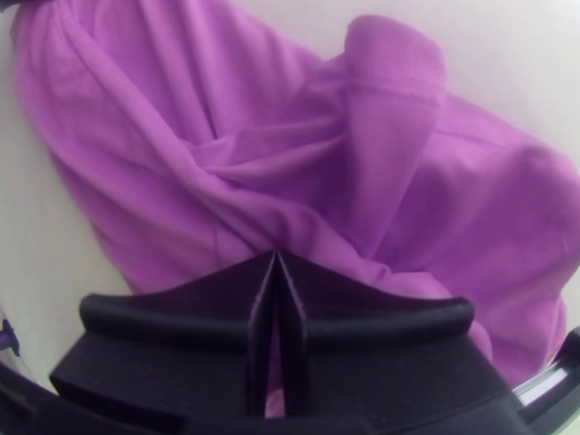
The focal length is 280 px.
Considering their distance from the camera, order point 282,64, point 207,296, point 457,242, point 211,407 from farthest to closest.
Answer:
point 282,64 → point 457,242 → point 207,296 → point 211,407

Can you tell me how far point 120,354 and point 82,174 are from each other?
14.3cm

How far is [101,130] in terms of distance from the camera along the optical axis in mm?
126

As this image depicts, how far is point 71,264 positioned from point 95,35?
169mm

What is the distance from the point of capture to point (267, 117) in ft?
0.371

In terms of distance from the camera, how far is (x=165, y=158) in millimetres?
116

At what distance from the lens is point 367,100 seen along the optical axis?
0.235 feet

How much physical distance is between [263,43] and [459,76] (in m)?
0.095

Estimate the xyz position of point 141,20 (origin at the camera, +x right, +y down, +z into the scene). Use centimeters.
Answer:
(-9.2, -11.9, 12.3)

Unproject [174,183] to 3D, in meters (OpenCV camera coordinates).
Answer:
(-0.052, -0.015, 0.118)

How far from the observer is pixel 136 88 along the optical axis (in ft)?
0.408

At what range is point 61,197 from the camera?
15.9 cm

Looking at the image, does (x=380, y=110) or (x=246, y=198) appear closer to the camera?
(x=380, y=110)

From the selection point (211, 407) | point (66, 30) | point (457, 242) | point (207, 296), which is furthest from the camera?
point (66, 30)

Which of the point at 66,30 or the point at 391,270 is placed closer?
the point at 391,270

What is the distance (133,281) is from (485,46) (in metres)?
0.224

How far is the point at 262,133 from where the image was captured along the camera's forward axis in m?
0.109

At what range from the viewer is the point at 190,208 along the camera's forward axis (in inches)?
4.61

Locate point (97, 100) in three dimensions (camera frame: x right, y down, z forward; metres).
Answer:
(-0.113, -0.065, 0.125)

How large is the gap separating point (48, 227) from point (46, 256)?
0.095ft

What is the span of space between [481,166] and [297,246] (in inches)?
2.90

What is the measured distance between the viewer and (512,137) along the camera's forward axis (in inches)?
3.78

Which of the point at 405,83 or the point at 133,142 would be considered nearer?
the point at 405,83
